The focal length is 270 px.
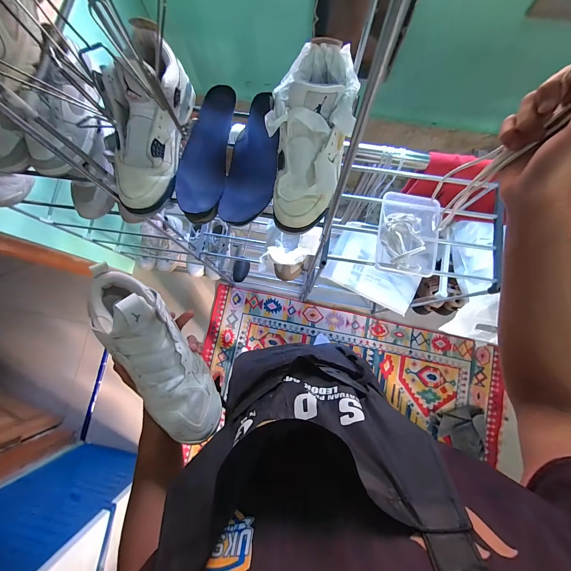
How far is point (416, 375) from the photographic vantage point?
1.472 m

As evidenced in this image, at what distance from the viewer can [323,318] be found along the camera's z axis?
153.0cm

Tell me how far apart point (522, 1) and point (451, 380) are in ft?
5.645

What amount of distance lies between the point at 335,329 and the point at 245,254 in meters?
0.661

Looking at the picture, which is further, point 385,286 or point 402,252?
point 385,286

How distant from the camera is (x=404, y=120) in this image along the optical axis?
1.856 metres

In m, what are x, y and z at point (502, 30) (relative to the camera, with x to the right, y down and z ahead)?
(0.978, -1.149, 1.199)

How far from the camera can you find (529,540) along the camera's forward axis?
167 mm

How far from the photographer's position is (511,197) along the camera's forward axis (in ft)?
0.985

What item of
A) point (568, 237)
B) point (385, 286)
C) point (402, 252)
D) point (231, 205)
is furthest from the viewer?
point (385, 286)

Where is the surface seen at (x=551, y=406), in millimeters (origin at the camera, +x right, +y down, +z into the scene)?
(286, 130, 286)

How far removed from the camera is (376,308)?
152.3 cm

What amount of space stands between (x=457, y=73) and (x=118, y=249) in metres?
2.023

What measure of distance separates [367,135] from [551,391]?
216.3 centimetres

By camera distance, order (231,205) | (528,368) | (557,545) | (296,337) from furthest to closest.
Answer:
(296,337) → (231,205) → (528,368) → (557,545)

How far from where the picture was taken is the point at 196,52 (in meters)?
1.539

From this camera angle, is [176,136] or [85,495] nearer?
[176,136]

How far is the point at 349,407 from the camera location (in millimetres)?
314

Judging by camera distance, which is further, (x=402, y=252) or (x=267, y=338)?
(x=267, y=338)

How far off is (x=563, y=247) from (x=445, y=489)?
10.95 inches

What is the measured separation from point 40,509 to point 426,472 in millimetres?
1905

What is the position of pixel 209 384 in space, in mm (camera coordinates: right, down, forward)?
(-124, 161, 434)

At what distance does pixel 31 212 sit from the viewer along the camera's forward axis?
833mm
